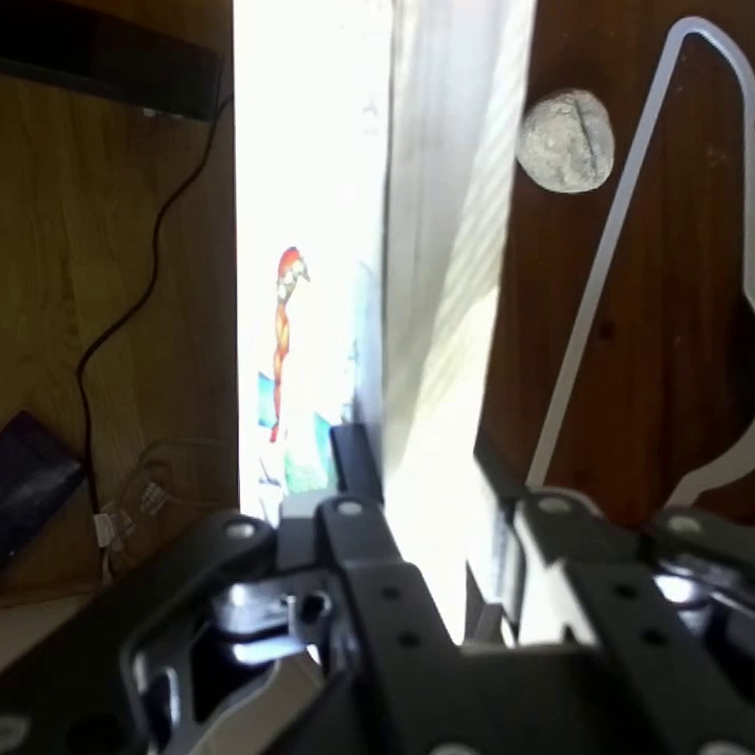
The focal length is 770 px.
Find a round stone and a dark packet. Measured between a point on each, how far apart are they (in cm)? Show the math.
Round stone: at (569, 142), depth ~ 44.9 cm
Dark packet: at (3, 503), depth ~ 88.4 cm
Gap in the image plane ~ 56.0 cm
Depth gap = 88.4 - 44.9 = 43.5 cm
Distance = sqrt(gap in the image plane**2 + depth gap**2) = sqrt(56.0**2 + 43.5**2) = 70.9 cm
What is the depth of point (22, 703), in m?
0.09
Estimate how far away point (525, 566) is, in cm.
12.5
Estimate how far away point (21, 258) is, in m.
0.91
